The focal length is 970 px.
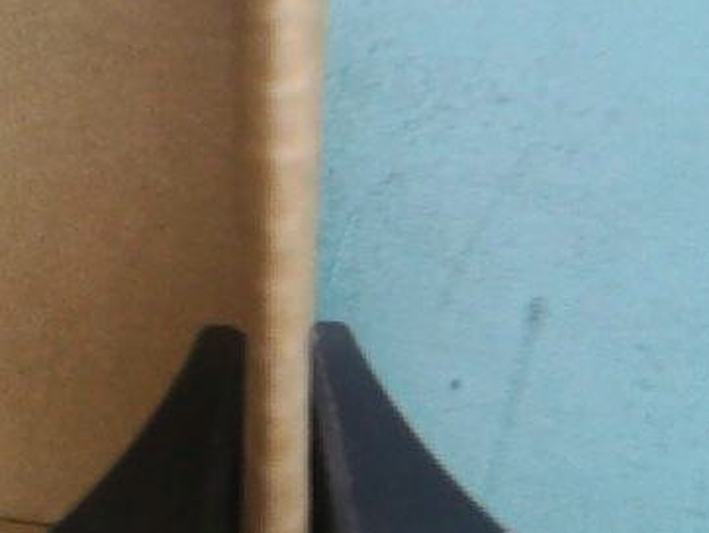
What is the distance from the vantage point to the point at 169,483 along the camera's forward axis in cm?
8.5

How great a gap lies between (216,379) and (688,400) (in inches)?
11.27

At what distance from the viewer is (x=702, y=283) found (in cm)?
35.6

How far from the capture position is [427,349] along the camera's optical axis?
350 mm

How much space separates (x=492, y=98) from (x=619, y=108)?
0.045 metres

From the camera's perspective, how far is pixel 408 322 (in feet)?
1.145

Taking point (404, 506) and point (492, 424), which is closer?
point (404, 506)

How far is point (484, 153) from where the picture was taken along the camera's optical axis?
13.73 inches

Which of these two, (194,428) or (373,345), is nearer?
(194,428)

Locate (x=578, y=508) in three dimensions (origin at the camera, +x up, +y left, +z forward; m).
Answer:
(-0.081, -0.075, 0.355)

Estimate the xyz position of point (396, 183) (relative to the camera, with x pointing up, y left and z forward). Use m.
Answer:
(0.030, -0.015, 0.347)

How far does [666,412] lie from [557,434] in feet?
0.126

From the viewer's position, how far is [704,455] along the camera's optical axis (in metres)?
0.358

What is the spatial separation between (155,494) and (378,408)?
0.088 feet

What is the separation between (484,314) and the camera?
35.1 centimetres

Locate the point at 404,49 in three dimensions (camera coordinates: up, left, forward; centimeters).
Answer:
(7.8, -1.8, 34.4)

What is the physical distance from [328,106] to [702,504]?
0.186m

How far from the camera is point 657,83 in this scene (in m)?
0.352

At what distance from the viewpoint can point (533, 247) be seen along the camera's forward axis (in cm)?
35.1
